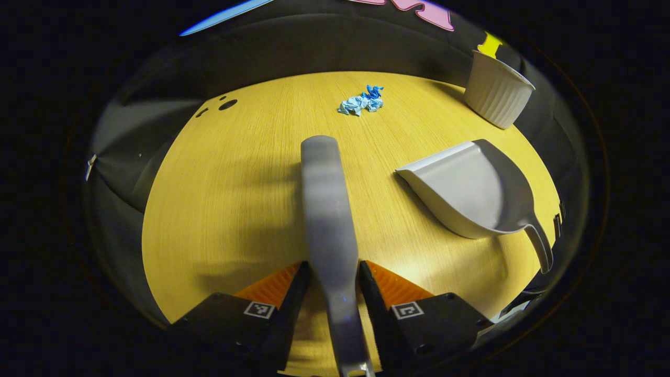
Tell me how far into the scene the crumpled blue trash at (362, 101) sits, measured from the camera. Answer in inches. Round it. It's 10 inches away.
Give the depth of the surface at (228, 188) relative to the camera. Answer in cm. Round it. Its depth is about 18 centimeters.
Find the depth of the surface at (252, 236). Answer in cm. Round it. It's about 15 centimeters away.
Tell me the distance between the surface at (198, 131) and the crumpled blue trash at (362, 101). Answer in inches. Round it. ~14 inches
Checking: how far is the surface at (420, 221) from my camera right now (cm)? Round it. I'd estimate 16 centimeters.
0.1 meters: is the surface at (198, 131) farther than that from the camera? Yes.
